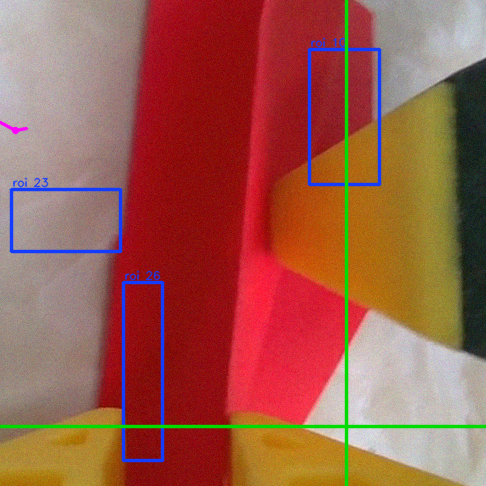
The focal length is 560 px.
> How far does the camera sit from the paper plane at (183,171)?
0.118 meters
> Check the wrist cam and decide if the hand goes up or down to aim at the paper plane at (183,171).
up
